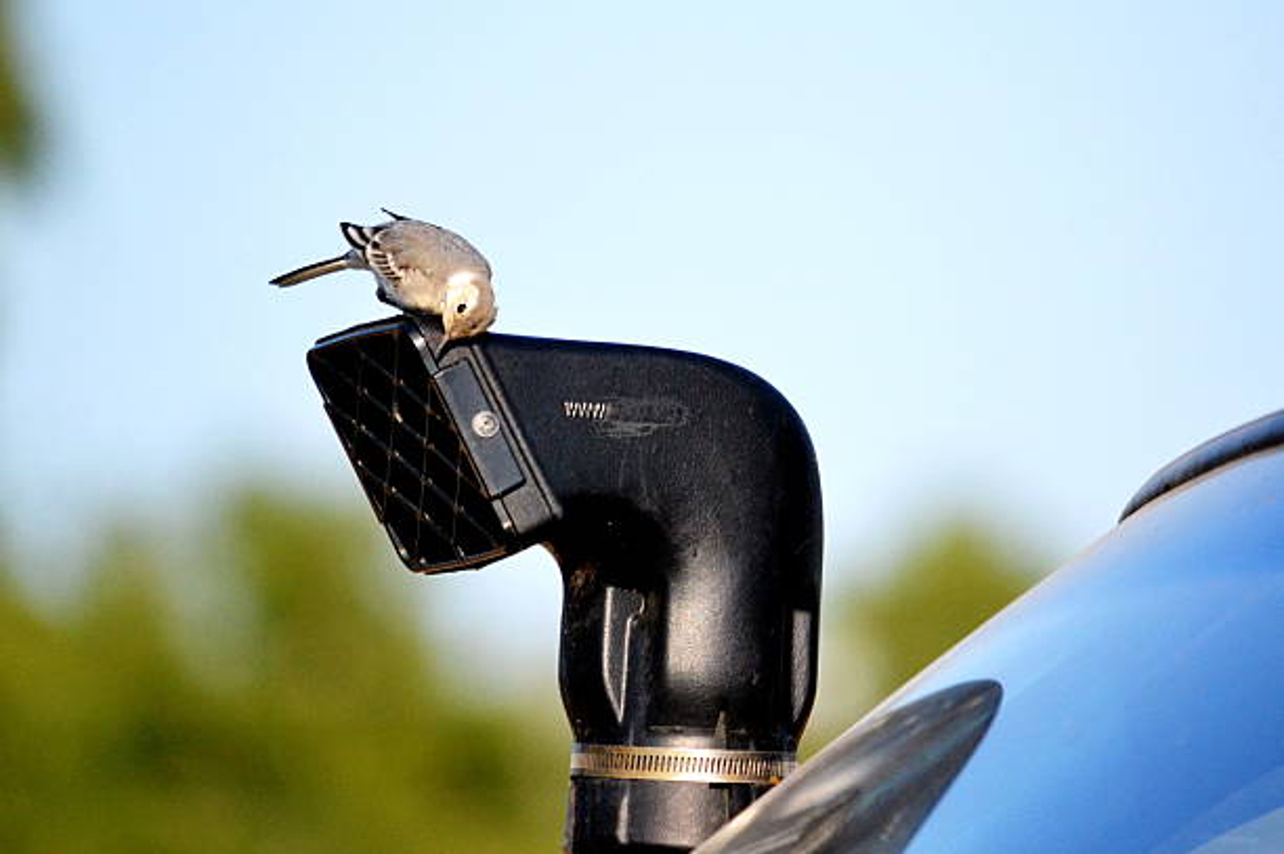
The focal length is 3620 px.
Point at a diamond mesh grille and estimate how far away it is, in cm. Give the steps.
Location: (405, 450)
Opposite edges: (345, 336), (468, 567)
Span in the image = √((468 - 345)² + (567 - 336)²) = 262 px
Actual span ≈ 11.3 cm
Distance = focal length × actual span / span in the image = 3620 × 11.3 / 262 = 156.1 cm
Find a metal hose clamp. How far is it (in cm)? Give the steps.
Location: (680, 764)
Opposite edges: (571, 760), (796, 766)
Span in the image = √((796 - 571)² + (766 - 760)²) = 225 px
Actual span ≈ 9.5 cm
Distance = focal length × actual span / span in the image = 3620 × 9.5 / 225 = 152.8 cm
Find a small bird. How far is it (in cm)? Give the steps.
Location: (416, 271)
Opposite edges: (275, 278), (494, 296)
Span in the image = √((494 - 275)² + (296 - 278)²) = 220 px
Actual span ≈ 9.4 cm
Distance = focal length × actual span / span in the image = 3620 × 9.4 / 220 = 154.7 cm
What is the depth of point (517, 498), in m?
1.505
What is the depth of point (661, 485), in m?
1.533
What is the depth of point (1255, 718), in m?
1.116
